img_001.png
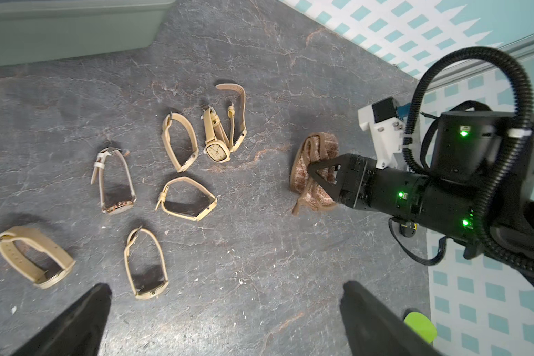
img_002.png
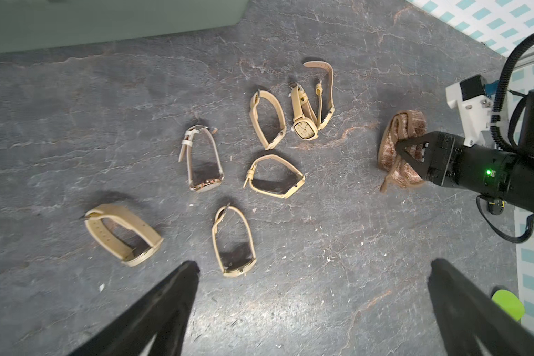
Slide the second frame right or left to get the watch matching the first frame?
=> left
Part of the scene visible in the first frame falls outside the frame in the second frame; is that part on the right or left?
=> right
